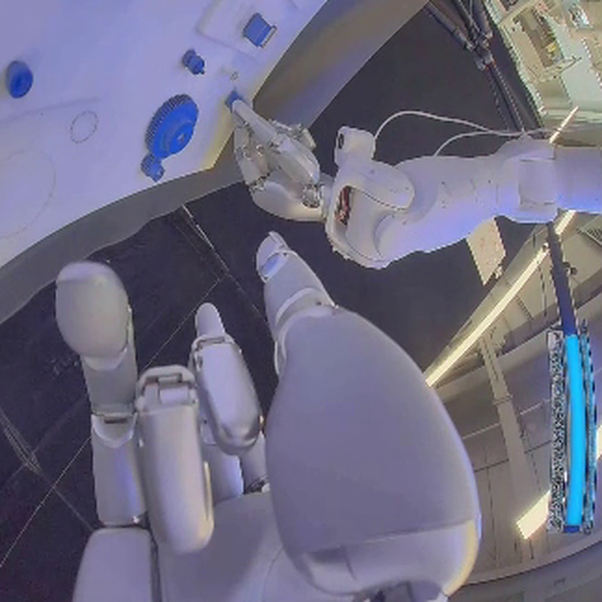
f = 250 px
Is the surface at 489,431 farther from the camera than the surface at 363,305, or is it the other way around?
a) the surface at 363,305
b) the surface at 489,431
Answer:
b
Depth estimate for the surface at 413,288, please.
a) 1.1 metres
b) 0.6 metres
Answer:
a
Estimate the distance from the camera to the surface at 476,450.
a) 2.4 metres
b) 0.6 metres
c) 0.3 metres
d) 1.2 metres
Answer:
a
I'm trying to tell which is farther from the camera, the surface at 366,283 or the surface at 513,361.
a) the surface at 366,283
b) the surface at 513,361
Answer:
b
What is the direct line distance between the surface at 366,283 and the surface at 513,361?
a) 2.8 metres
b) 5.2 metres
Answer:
a
